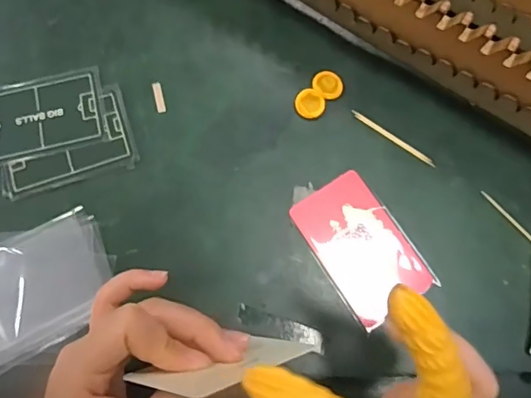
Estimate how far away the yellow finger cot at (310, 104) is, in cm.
34.1
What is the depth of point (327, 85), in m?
0.345
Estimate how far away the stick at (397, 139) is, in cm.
33.6
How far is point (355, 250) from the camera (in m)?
0.313
